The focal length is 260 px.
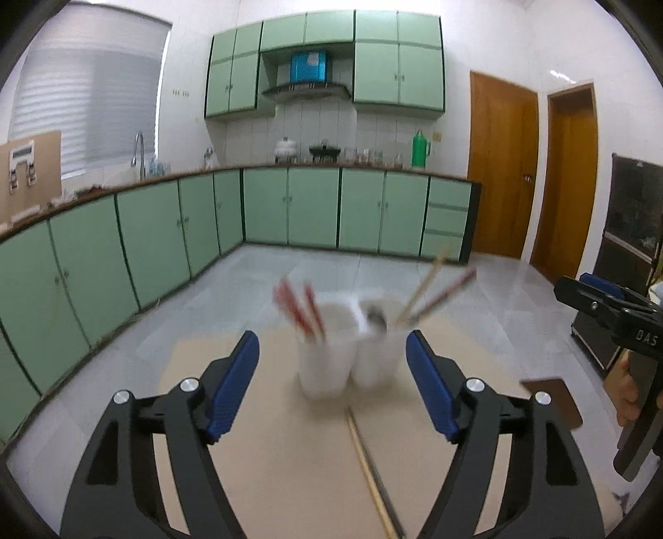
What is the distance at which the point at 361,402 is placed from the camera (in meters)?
0.316

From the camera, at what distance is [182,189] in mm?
1405

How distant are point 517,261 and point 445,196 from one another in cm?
134.7

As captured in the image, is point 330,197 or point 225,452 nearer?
point 225,452

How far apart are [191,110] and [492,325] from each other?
10.118ft

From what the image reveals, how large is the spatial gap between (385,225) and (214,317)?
4.960 ft

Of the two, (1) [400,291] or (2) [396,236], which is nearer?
(1) [400,291]

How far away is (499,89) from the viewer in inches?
68.03

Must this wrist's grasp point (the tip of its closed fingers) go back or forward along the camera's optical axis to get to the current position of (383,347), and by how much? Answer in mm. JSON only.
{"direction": "forward", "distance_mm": 165}

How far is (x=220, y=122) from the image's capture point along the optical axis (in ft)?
7.688

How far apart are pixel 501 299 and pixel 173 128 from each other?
3091mm

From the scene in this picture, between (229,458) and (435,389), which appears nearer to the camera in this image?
(435,389)

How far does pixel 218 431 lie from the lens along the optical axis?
0.064m

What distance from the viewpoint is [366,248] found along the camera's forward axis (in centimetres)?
221.9

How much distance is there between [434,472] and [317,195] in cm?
211.2

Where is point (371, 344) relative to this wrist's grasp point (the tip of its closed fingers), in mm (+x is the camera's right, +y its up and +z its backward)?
(45, -52, -161)

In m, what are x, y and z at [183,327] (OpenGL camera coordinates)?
(-0.812, -0.301, -1.188)

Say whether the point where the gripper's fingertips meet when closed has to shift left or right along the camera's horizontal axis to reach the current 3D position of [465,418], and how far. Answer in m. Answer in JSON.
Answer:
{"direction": "right", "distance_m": 0.042}

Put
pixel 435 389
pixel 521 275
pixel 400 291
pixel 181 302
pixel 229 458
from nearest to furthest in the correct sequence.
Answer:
pixel 435 389 < pixel 229 458 < pixel 181 302 < pixel 400 291 < pixel 521 275

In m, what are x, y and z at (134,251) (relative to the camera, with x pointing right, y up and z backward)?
(-1.114, 0.114, -1.106)

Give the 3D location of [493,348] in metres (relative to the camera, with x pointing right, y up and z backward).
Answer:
(0.851, -0.407, -1.114)

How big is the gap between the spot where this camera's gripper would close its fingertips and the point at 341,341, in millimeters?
139

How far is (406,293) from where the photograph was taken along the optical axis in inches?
64.81

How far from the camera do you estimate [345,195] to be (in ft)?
6.769

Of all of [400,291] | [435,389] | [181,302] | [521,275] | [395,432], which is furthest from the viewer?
[521,275]

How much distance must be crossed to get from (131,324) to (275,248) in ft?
4.937

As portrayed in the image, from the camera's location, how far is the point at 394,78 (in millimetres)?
1635
